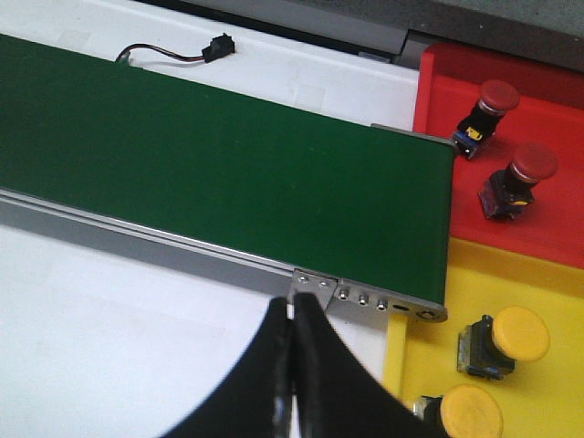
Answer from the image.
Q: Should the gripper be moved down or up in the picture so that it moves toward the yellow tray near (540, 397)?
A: down
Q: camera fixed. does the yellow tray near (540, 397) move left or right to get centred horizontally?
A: left
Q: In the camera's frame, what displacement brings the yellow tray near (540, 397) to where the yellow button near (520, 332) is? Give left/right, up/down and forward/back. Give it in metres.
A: left by 0.043, up by 0.066, back by 0.053
